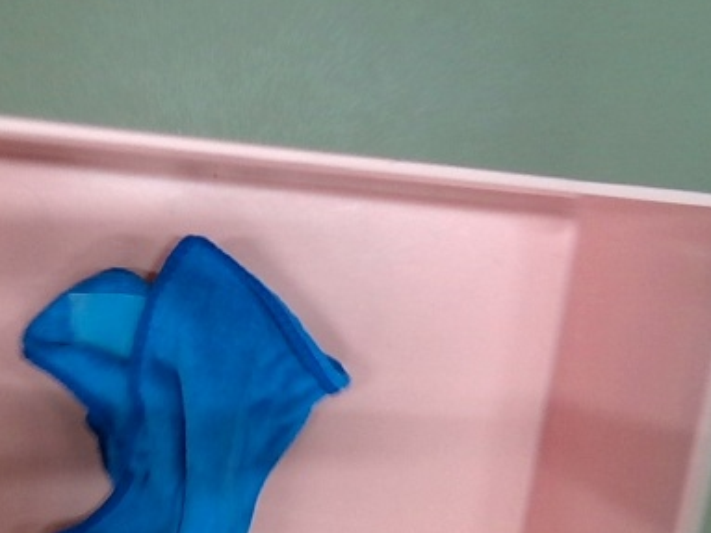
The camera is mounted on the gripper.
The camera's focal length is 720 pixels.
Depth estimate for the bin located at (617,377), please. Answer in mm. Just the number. 301
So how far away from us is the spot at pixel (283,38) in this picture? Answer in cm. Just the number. 30.0
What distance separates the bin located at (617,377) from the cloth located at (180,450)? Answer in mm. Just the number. 180
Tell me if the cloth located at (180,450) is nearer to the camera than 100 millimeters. Nope.
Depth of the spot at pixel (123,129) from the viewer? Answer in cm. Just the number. 29.3
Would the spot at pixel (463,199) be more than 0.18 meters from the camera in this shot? Yep.
